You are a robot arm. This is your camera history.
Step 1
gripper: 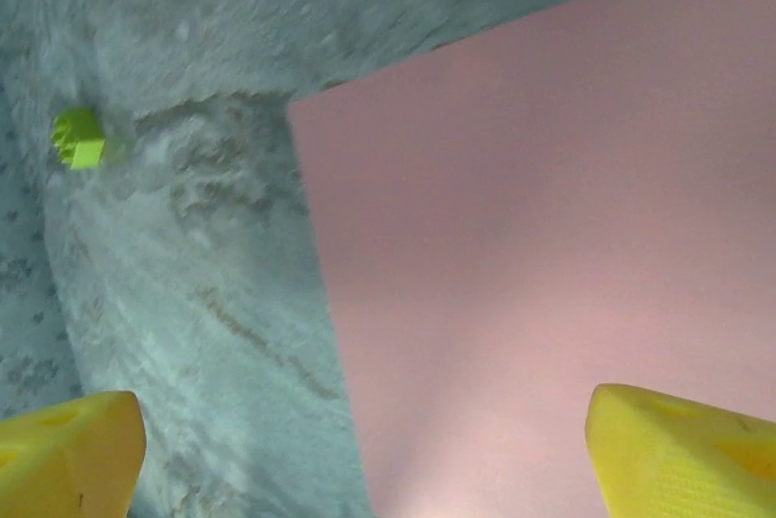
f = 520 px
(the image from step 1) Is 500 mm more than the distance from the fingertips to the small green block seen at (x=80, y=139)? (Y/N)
Y

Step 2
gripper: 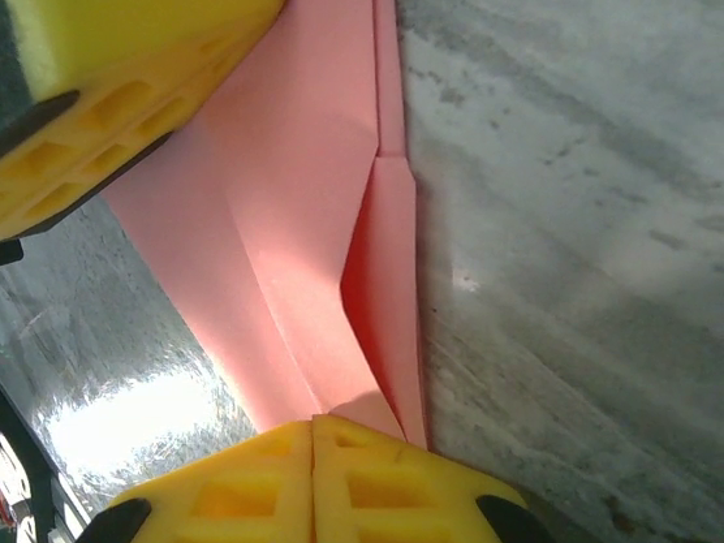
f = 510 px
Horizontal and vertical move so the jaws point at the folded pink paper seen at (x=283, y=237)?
5 mm to the left, 36 mm up

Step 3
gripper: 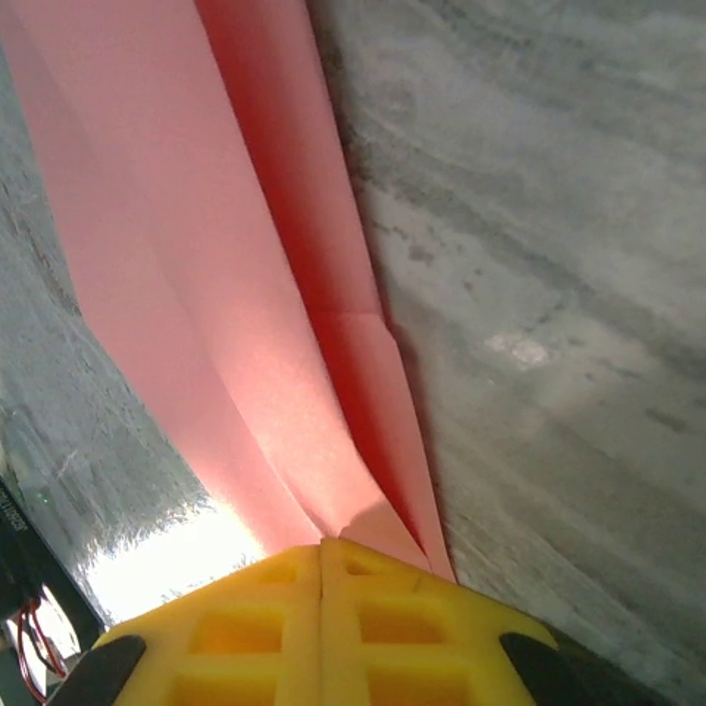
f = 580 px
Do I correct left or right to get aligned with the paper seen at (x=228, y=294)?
left

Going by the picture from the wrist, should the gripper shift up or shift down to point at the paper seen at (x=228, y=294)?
up

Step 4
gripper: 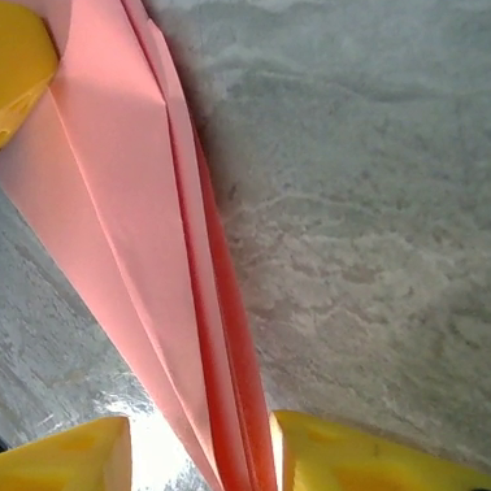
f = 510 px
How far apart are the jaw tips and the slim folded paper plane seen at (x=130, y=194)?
52 mm

